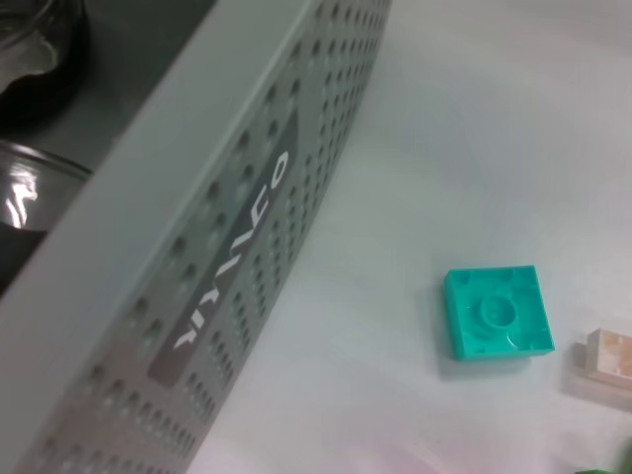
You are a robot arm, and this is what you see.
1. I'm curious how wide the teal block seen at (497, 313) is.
That'd be about 34 mm.
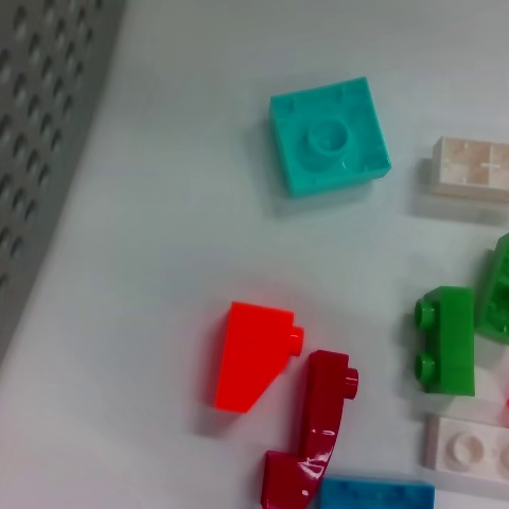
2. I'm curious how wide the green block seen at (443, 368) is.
That'd be about 14 mm.
